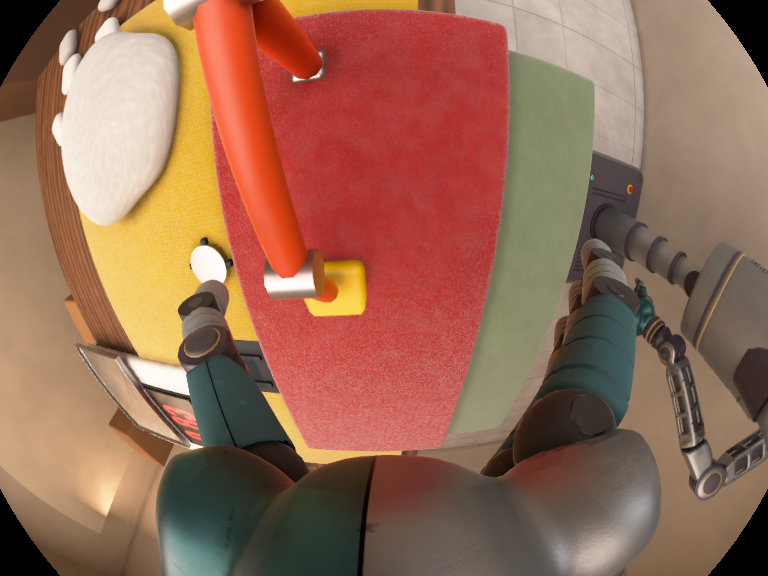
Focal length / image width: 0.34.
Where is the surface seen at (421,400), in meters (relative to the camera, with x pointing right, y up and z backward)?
(0.103, -0.310, -0.669)

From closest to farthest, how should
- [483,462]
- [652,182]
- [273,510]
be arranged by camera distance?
[273,510] < [652,182] < [483,462]

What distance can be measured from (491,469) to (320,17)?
53.6 centimetres

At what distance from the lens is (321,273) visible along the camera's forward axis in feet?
0.976

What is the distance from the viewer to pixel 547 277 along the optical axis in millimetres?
529

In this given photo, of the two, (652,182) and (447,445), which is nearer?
(652,182)

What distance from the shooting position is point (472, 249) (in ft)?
1.479

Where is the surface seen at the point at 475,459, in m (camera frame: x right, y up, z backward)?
(0.949, -1.780, -2.190)

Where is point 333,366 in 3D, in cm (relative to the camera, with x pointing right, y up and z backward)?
(-12.0, -18.7, -59.4)

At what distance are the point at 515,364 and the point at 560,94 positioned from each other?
0.693 meters

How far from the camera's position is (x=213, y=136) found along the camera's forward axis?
333 mm

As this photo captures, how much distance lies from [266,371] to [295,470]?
0.685 meters

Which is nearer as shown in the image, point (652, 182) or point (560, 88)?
point (560, 88)

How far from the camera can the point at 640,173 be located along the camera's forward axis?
0.738 m

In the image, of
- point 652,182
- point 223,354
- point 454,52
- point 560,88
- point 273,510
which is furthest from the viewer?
point 652,182

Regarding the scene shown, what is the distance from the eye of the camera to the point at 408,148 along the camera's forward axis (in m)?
0.364

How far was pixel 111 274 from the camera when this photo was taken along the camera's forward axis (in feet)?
1.625

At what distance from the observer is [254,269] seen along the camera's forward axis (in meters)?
0.464

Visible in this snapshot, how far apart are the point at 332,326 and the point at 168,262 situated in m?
0.450

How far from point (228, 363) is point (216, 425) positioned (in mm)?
37

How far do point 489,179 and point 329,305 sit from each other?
37.3cm

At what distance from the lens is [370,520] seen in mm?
25

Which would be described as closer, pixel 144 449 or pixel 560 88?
pixel 560 88
